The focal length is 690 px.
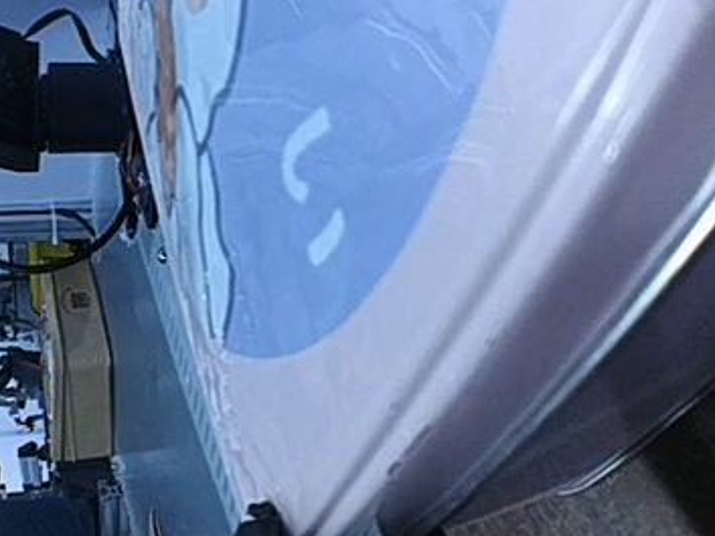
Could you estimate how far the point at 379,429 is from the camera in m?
0.065

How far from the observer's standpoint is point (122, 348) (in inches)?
23.51

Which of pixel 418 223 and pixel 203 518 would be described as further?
pixel 203 518

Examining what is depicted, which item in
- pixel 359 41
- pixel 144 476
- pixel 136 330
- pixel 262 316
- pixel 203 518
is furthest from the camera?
pixel 144 476

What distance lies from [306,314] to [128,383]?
21.40 inches

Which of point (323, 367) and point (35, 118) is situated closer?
point (323, 367)

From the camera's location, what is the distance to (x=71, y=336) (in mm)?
669

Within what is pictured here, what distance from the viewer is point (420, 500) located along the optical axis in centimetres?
7.0

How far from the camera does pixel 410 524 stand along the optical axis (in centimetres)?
7.5

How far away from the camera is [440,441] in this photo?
6.0 cm

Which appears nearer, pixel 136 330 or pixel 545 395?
pixel 545 395

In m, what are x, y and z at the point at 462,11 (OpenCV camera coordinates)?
(0.008, -0.019, 0.049)

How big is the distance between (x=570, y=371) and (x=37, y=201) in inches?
29.04

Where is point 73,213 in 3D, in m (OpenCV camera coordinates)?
(-0.313, -0.056, 0.715)

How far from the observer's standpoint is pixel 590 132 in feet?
0.130

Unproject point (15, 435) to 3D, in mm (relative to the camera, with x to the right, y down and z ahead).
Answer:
(-1864, 972, 3406)

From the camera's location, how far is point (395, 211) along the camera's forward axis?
60 mm

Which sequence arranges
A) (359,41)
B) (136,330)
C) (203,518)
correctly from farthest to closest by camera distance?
1. (136,330)
2. (203,518)
3. (359,41)

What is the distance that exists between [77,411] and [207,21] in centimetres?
67.5

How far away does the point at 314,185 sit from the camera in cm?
7.4

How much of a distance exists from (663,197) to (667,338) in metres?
0.024

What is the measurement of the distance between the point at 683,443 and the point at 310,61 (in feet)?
0.273

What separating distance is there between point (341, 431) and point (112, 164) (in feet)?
1.845
